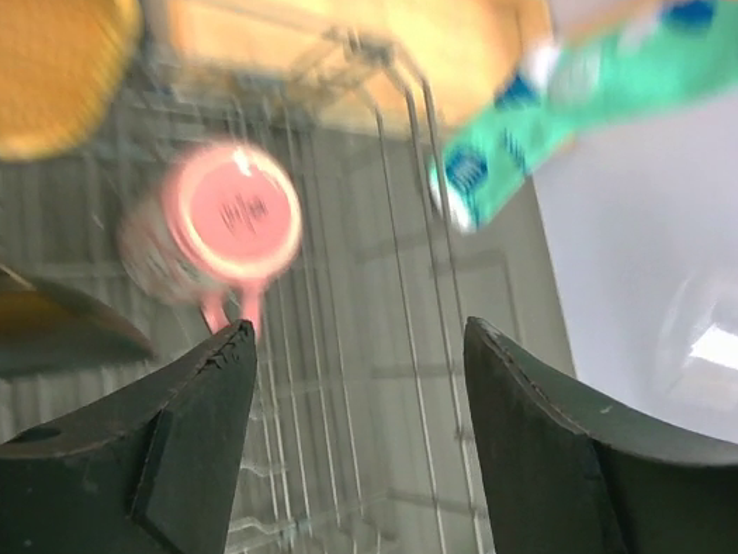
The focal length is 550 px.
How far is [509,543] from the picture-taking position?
0.106 m

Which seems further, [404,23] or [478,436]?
[404,23]

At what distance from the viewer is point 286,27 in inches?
22.06

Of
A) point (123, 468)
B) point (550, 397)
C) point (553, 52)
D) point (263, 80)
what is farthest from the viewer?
point (553, 52)

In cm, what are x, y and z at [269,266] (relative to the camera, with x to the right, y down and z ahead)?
(-6.0, -0.6, 33.0)

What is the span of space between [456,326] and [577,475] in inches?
22.82

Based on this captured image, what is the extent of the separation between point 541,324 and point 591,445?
0.711 meters

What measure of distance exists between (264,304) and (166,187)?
199mm

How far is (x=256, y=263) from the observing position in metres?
0.325

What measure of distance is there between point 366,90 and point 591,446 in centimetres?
55.9

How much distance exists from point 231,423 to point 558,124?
0.491 meters

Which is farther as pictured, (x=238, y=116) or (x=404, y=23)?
(x=404, y=23)

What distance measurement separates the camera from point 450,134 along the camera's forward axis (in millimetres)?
656

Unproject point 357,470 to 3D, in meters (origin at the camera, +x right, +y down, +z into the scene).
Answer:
(-0.011, 0.185, 0.532)

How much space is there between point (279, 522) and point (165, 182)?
12.06 inches

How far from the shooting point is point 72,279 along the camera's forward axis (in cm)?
39.5

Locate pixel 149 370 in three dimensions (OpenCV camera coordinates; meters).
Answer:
(-0.171, 0.073, 0.424)

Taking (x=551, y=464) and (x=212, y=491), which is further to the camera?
(x=212, y=491)

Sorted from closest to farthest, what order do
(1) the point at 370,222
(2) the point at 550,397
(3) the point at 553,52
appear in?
1. (2) the point at 550,397
2. (3) the point at 553,52
3. (1) the point at 370,222

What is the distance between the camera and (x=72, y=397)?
38.8cm

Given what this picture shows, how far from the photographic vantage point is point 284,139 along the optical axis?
0.531 metres

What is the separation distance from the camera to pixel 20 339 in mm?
200

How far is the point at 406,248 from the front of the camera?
61.8 cm
